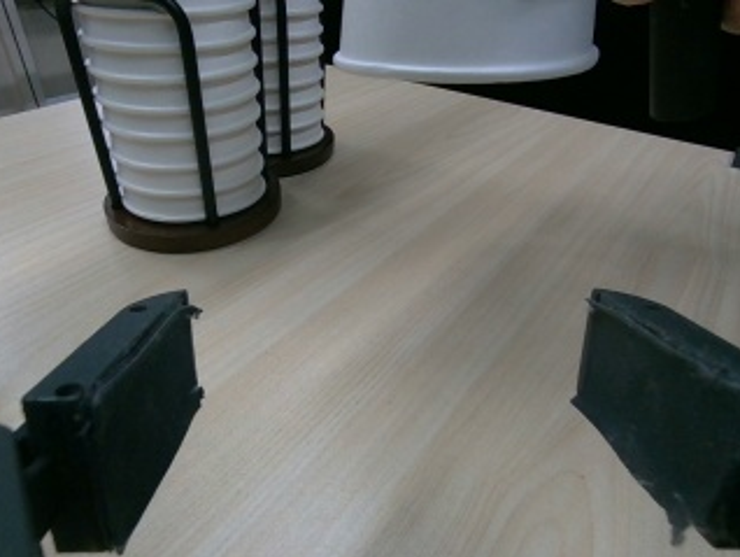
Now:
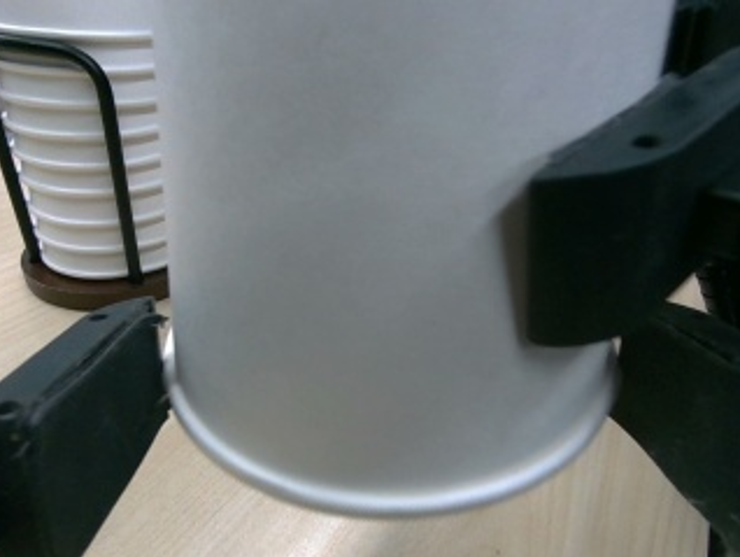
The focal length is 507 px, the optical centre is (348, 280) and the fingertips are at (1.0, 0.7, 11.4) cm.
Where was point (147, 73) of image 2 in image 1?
[224, 14]
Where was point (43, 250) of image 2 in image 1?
[123, 195]
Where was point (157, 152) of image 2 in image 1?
[234, 94]
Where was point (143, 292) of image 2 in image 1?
[219, 235]
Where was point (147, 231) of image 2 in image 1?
[224, 175]
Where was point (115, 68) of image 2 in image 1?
[194, 10]
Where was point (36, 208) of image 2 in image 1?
[117, 153]
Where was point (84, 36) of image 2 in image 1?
out of view
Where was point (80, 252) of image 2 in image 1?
[160, 196]
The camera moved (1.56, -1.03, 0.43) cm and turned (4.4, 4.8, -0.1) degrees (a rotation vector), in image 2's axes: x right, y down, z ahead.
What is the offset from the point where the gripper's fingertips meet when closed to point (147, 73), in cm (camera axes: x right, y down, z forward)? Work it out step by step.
Same point in image 1: (224, 14)
Lens distortion: small
Corrected for the turn = (224, 14) rotated by (-4.4, -4.8, 0.1) degrees = (184, 56)
Disparity in x = 184 - 147 = 37 px
Pixels from centre = 184 - 348 = -164 px
Depth = (focal length * move right - pixels from centre * move ahead) / disparity = (507 * 1.56 - (-164) * 0.43) / 37 = (790.92 - (-70.52)) / 37 = 861.44 / 37 = 23.3 cm
Right of the camera = (x - centre x) * depth / focal length = (147 - 348) * 23.3 / 507 = -9.2 cm
Down from the camera = (y - centre y) * depth / focal length = (73 - 280) * 23.3 / 507 = -9.5 cm
Offset = (right, down, depth) - fingertips = (-9.2, -9.5, 23.3) - (1.0, 0.7, 11.4) = (-10.2, -10.2, 11.9) cm
Between the fingers? no
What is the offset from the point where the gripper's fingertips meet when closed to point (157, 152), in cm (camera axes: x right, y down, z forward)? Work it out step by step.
Same point in image 1: (234, 94)
Lens distortion: small
Corrected for the turn = (234, 94) rotated by (-4.4, -4.8, 0.1) degrees = (192, 133)
Disparity in x = 192 - 157 = 35 px
Pixels from centre = 192 - 348 = -156 px
Depth = (focal length * move right - pixels from centre * move ahead) / disparity = (507 * 1.56 - (-156) * 0.43) / 35 = (790.92 - (-67.08)) / 35 = 858 / 35 = 24.5 cm
Right of the camera = (x - centre x) * depth / focal length = (157 - 348) * 24.5 / 507 = -9.2 cm
Down from the camera = (y - centre y) * depth / focal length = (152 - 280) * 24.5 / 507 = -6.2 cm
Offset = (right, down, depth) - fingertips = (-9.2, -6.2, 24.5) - (1.0, 0.7, 11.4) = (-10.2, -6.9, 13.1) cm
Between the fingers? no
